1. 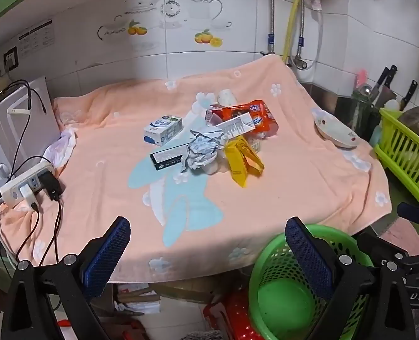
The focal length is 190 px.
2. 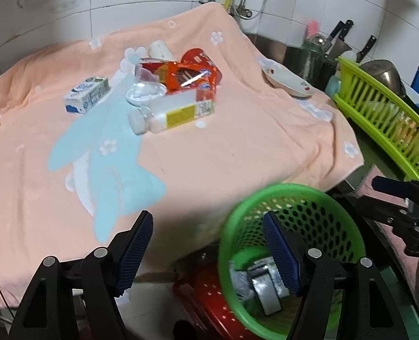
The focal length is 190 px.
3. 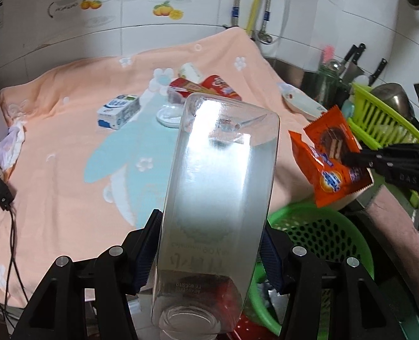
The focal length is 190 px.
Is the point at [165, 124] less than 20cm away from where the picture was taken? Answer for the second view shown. Nope.
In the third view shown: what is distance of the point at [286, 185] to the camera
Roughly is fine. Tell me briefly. 33cm or so.
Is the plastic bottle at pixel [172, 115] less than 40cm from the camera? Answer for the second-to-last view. Yep.
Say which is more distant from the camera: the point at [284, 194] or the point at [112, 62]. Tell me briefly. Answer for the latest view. The point at [112, 62] is the more distant one.
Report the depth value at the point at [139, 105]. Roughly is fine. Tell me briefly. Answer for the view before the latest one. Looks like 37cm.
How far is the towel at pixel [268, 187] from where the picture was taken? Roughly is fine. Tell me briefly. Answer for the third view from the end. I'd estimate 39cm.
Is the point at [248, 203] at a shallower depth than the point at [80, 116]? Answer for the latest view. Yep.
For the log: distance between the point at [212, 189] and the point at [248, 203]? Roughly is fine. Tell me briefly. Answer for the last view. Approximately 2cm.
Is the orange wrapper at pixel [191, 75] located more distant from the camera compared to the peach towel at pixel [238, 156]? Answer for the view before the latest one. Yep.
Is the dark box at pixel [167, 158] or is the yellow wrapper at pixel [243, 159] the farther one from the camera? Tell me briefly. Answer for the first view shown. The more distant is the dark box.
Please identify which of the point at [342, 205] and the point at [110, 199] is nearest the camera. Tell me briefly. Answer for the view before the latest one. The point at [110, 199].
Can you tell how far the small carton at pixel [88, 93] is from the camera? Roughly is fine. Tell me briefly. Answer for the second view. It's about 33cm away.
